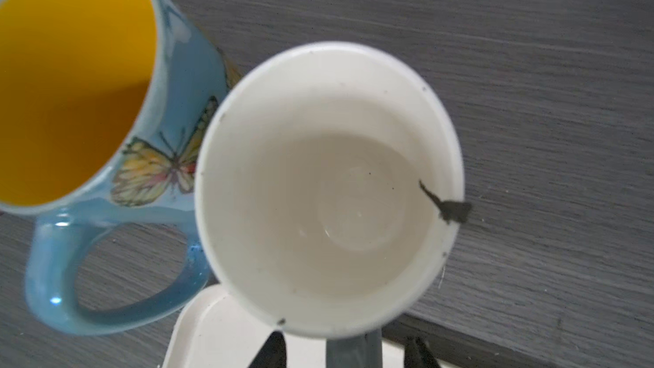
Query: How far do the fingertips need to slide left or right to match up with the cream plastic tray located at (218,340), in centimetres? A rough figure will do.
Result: Left: 8cm
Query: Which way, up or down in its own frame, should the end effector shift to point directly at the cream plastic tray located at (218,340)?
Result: Down
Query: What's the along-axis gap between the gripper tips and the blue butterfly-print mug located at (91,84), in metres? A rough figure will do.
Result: 0.06m
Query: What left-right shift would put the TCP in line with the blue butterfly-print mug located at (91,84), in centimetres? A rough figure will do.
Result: Left: 11cm
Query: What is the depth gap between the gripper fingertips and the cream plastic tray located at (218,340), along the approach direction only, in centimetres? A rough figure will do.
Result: 6cm
